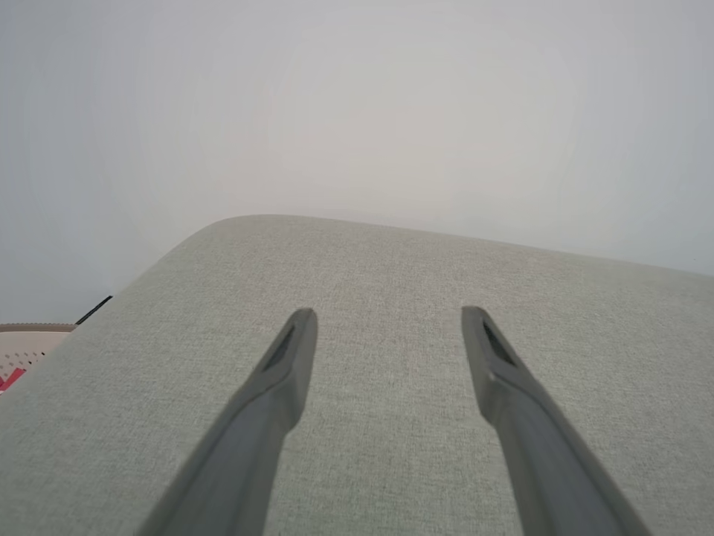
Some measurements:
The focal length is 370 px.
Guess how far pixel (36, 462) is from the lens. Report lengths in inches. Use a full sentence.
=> Pixel (36, 462) has a depth from the camera of 8.1 in.
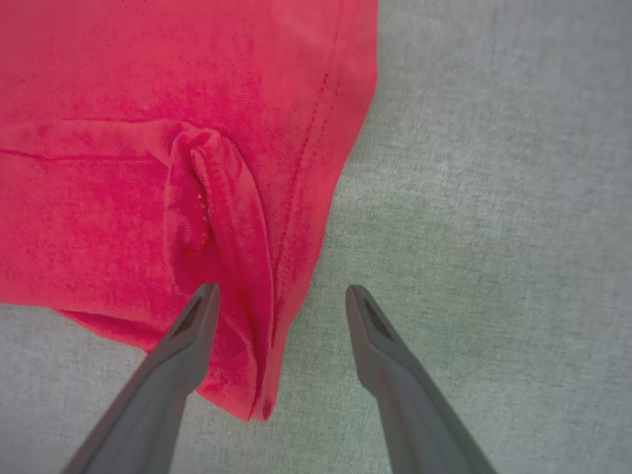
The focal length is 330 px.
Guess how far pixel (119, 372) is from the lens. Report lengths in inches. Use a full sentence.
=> Pixel (119, 372) has a depth from the camera of 4.9 in.
